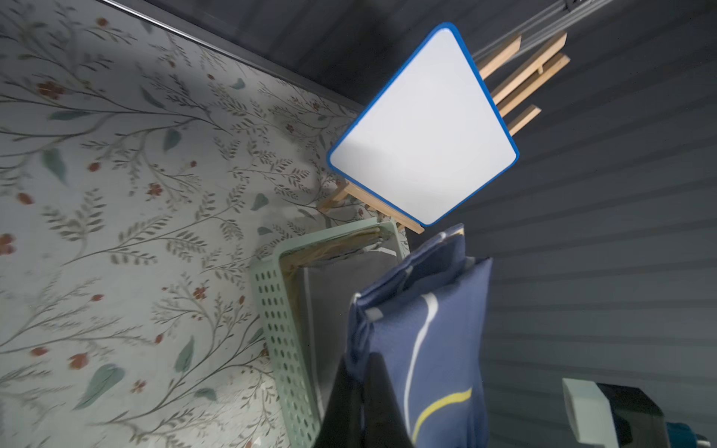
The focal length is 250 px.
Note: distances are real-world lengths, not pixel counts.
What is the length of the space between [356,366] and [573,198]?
0.574 meters

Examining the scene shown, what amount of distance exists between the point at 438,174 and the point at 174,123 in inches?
14.65

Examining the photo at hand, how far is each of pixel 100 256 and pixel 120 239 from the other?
0.064ft

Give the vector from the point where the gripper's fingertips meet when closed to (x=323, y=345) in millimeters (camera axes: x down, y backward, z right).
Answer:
(83, -196, -39)

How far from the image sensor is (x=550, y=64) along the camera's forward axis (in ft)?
1.130

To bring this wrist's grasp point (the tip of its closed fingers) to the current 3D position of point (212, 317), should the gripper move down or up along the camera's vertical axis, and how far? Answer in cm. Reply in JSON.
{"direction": "down", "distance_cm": 4.9}

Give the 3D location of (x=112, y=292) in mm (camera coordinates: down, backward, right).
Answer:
(59, -225, -221)

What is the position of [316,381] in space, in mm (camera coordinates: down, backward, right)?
(163, -276, -45)

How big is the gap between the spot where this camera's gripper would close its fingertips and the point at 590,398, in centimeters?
18.4

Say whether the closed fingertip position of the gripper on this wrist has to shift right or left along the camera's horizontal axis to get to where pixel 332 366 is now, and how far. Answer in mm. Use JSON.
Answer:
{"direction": "left", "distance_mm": 29}

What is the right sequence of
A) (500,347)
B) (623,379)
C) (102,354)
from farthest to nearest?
1. (500,347)
2. (623,379)
3. (102,354)

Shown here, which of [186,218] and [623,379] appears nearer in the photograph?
[186,218]

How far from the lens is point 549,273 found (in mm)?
504

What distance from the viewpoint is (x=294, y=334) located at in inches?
10.42

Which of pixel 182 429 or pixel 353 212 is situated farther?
pixel 353 212

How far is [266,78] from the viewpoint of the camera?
15.92 inches

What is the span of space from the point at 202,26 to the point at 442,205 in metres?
0.470

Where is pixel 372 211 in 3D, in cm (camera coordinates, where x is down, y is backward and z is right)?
(-2.3, -54.1, 3.1)

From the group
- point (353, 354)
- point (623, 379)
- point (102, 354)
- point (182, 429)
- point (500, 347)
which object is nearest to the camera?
point (353, 354)

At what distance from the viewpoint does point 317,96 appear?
1.603ft

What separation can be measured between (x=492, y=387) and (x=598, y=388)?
50.2 cm

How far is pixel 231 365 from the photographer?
0.283 metres

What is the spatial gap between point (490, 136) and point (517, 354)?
1.475 feet

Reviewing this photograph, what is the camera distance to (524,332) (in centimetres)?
53.6

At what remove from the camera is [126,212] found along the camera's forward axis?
0.801ft

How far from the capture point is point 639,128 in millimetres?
418

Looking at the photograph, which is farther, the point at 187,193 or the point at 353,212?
the point at 353,212
